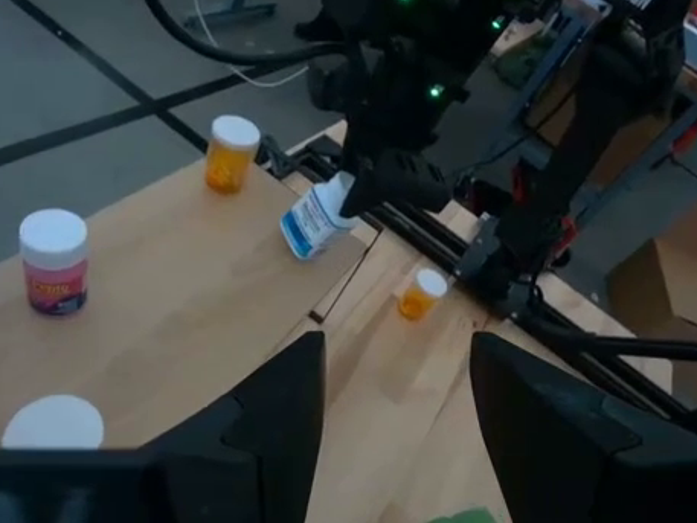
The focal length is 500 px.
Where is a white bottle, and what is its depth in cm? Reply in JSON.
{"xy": [314, 226], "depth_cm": 45.4}
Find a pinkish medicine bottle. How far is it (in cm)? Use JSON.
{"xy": [54, 227], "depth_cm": 31.3}
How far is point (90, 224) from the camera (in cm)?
41.5
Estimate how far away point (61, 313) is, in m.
0.35
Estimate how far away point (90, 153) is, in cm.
176.8
